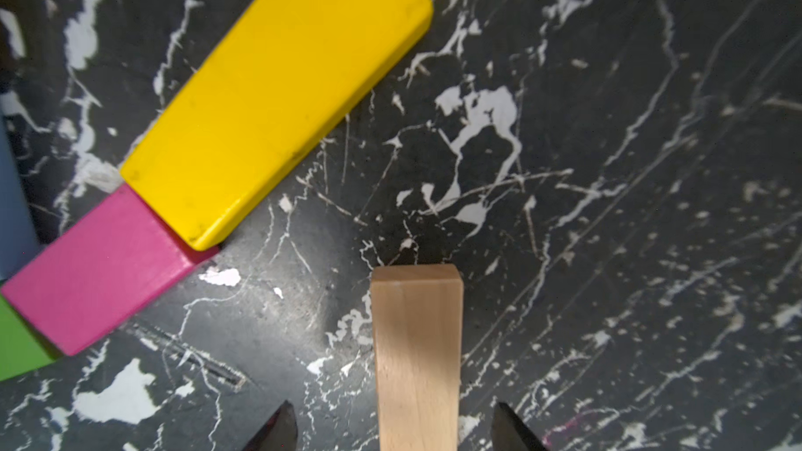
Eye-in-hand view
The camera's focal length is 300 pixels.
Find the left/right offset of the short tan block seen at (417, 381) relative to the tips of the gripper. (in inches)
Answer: right: 0.3 in
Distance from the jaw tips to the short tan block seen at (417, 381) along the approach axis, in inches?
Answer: 0.4 in
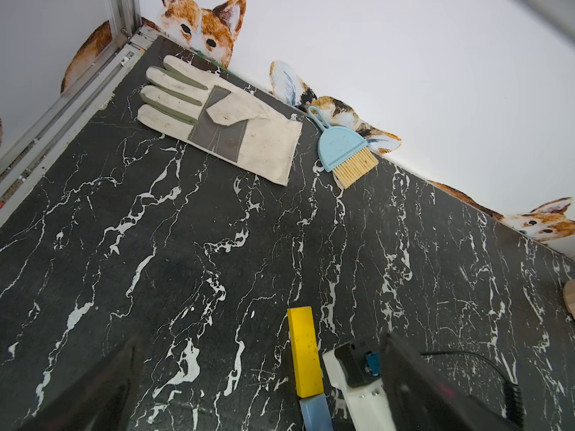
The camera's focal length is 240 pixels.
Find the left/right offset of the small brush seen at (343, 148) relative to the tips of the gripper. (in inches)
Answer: right: 5.8 in
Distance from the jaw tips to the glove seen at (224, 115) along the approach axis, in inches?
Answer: 13.6 in
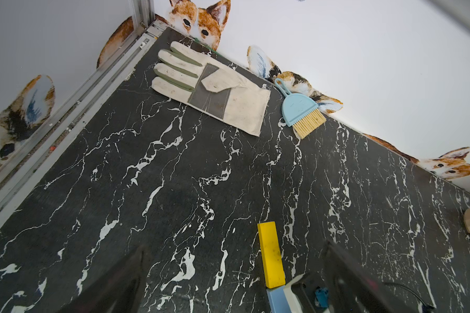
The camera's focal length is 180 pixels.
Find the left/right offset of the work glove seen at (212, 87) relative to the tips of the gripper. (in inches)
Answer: left: 2.2 in
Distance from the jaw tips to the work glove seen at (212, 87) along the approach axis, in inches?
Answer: 13.4 in
